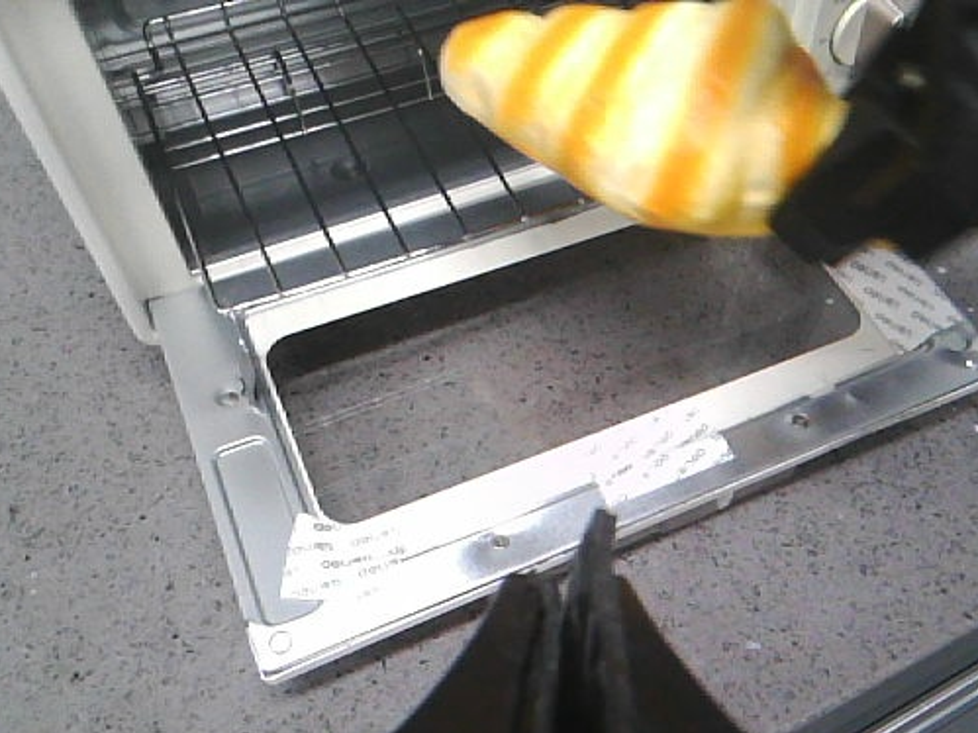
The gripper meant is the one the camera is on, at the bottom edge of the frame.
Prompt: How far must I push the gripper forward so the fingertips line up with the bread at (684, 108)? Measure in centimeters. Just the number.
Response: 18.6

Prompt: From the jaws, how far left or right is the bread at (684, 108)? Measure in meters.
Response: right 0.033

